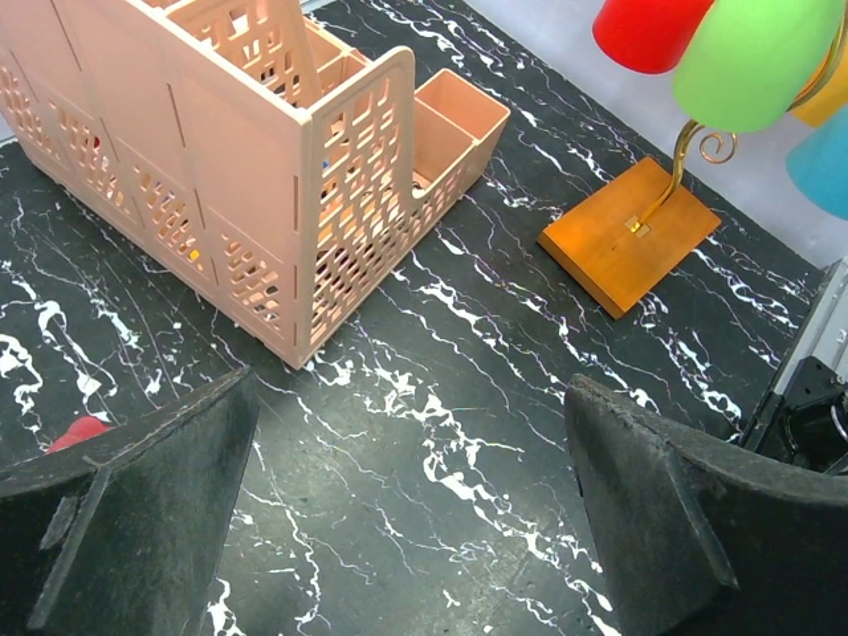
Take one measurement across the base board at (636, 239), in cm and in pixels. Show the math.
Real span ≈ 11.6 cm
Endpoints: (595, 195), (668, 272)
Apparent span = √((668 - 595)² + (272 - 195)²) = 106 px
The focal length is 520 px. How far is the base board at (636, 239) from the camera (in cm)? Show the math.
Depth = focal length × real span / apparent span = 520 × 11.6 / 106 = 56.9 cm
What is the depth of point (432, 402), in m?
0.454
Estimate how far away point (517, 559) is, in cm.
40.9
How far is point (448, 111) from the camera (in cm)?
54.8
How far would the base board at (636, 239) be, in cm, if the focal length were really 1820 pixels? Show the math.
Depth = focal length × real span / apparent span = 1820 × 11.6 / 106 = 199.2 cm
